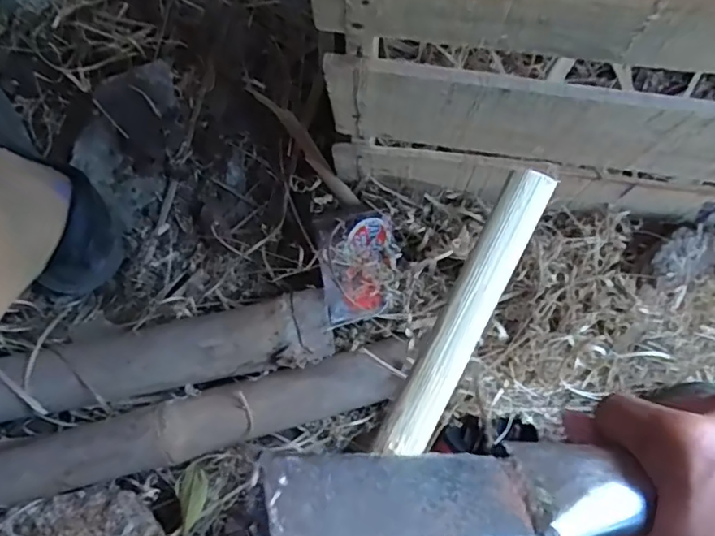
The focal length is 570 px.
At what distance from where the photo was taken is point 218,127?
0.521 metres

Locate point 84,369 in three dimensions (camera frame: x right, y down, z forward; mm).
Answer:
(-208, 77, 433)

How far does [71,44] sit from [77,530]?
0.421 m

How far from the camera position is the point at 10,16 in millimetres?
540

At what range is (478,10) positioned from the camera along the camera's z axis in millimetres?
227

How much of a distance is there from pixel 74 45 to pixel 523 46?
449 millimetres

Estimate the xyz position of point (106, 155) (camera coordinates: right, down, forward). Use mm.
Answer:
(-229, -103, 519)

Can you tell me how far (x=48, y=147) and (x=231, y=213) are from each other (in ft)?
0.581

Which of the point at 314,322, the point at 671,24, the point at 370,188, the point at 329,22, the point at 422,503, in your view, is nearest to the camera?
the point at 422,503

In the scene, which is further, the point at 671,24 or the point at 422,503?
the point at 671,24

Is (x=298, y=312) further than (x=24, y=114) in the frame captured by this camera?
No

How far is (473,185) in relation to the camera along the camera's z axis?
46.9cm

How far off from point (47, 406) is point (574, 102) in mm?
422

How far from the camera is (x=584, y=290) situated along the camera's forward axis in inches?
17.40

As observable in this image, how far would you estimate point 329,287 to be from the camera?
46.0cm

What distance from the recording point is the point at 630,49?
0.238m

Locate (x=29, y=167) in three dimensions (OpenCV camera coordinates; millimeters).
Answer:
(-249, -76, 432)

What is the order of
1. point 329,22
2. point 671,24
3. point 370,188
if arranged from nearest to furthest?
point 671,24
point 329,22
point 370,188

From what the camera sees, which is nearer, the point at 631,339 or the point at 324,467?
the point at 324,467

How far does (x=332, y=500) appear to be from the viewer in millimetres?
180

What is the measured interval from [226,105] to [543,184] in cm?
38.4

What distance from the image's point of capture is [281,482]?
0.180m

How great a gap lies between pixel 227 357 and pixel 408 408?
0.260 m
